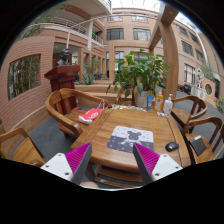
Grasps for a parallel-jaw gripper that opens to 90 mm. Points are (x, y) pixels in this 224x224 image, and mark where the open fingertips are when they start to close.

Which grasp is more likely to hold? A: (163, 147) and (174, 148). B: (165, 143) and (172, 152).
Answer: B

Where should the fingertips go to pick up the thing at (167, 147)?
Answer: [[168, 142], [174, 151]]

